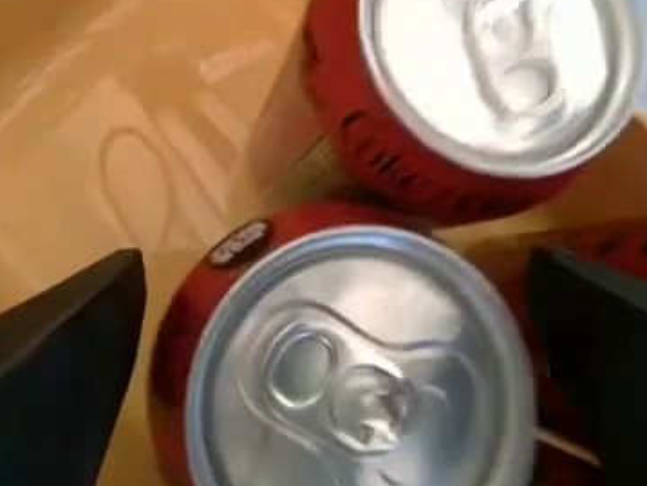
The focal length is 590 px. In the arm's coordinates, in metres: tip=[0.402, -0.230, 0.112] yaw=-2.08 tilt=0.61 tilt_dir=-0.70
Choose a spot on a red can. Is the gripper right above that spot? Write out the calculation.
Red can: pixel (342, 373)
Where the gripper would land: (340, 281)
Offset right in the image ≈ -0.003 m
Offset up in the image ≈ -0.014 m
Image right, in the arm's axes = (cos(yaw), sin(yaw)) = (cos(-2.08), sin(-2.08)) = (-0.487, -0.873)
Image up, in the arm's axes = (-sin(yaw), cos(yaw)) = (0.873, -0.487)
Move = offset right · image right + offset up · image up = -0.003 · (-0.487, -0.873) + (-0.014) · (0.873, -0.487) = (-0.011, 0.009) m
Target = tip + move = (0.402, -0.230) + (-0.011, 0.009) = (0.391, -0.221) m
Distance to move = √((-0.011)² + 0.009²) = 0.014 m
Lined up (within 0.02 m)? 0.014 < 0.02, so yes
